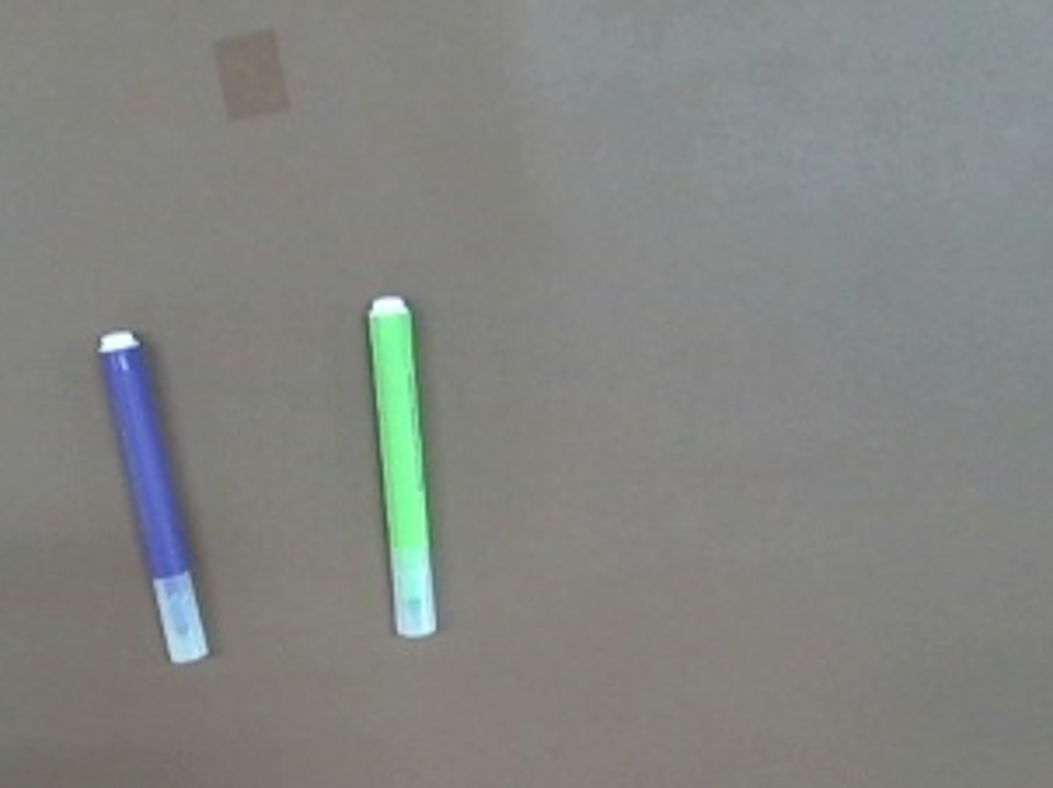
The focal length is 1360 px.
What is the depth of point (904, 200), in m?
0.51
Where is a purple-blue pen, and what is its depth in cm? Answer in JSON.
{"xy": [123, 364], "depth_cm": 52.4}
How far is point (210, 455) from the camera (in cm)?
53.7
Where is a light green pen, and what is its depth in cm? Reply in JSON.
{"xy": [388, 319], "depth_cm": 51.5}
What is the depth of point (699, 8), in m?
0.50
